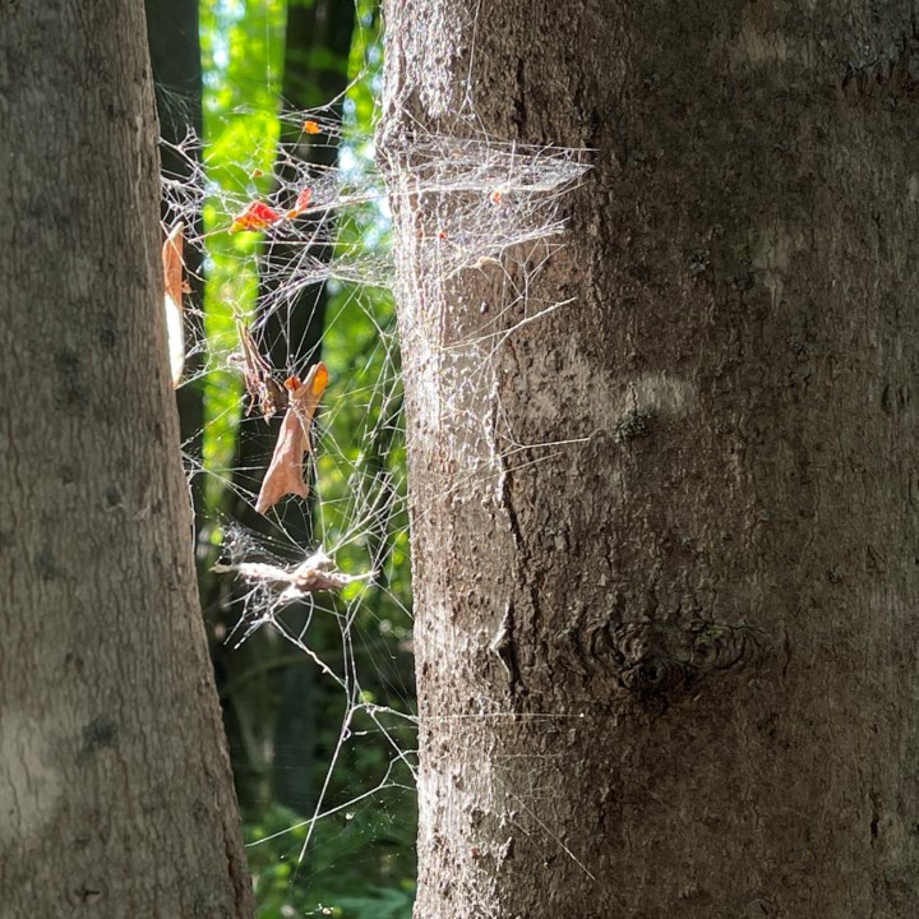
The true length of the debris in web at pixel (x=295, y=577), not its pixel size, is 59 mm.
